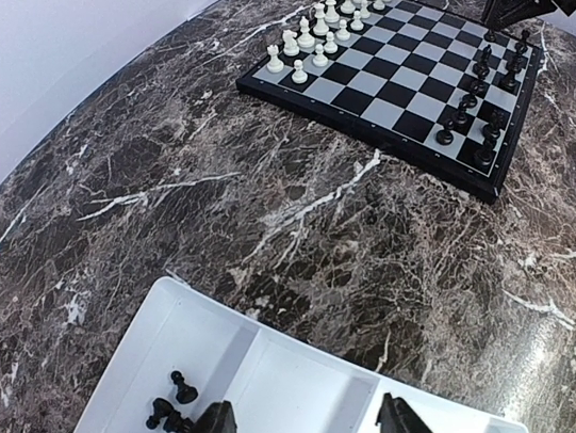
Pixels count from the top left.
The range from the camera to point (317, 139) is 33.5 centimetres.
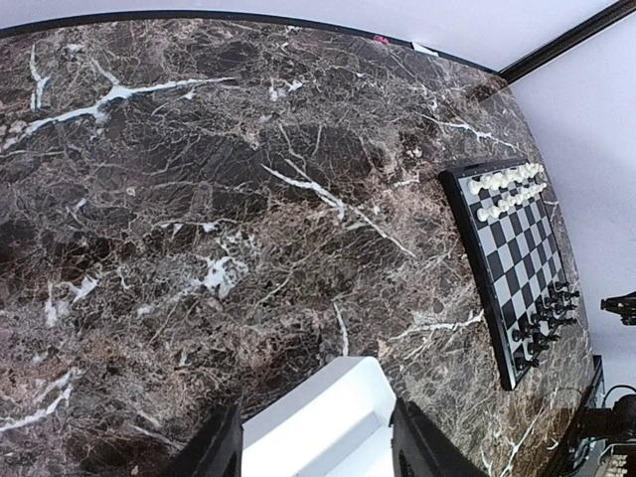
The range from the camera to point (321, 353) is 25.1 centimetres.
